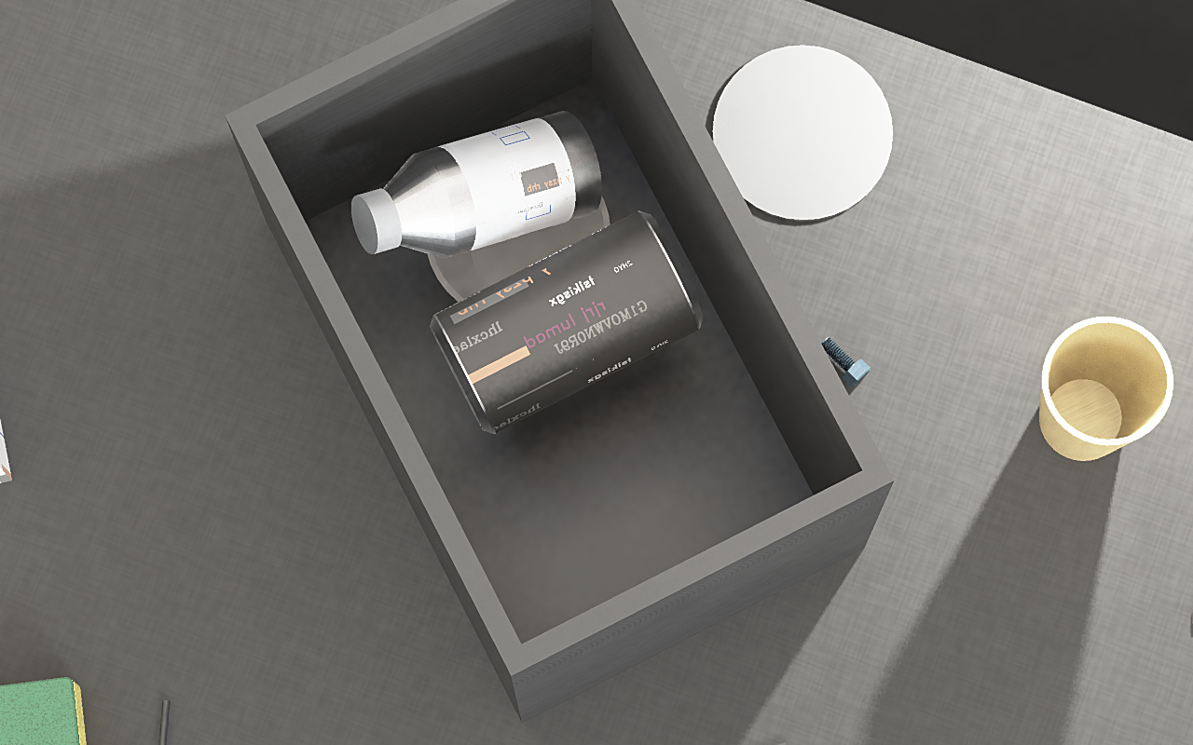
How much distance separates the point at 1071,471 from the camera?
2.040 m

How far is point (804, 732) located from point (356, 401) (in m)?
0.291

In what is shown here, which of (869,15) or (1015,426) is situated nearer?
(1015,426)

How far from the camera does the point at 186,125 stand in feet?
6.815

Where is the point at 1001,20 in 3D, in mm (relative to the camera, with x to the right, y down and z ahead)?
(249, -217, 2398)

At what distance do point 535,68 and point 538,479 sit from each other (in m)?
0.215

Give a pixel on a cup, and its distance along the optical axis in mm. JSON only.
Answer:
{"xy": [1103, 387], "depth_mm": 2044}

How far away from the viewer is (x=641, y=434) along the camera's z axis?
204.2 cm

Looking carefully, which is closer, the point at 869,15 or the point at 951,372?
the point at 951,372

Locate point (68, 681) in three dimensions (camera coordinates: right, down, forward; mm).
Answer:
(-269, 157, 1988)

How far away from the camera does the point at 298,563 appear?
2.033 m

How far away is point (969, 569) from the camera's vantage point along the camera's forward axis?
6.662 ft

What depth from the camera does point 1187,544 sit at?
203.3 cm

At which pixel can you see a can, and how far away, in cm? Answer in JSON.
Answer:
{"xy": [567, 321], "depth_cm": 189.6}

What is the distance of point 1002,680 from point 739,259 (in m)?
0.296

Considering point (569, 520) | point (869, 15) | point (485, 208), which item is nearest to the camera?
point (485, 208)

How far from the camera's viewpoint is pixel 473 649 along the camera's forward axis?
6.640 ft

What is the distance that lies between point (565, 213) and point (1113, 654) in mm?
371

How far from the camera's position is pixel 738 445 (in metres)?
2.040
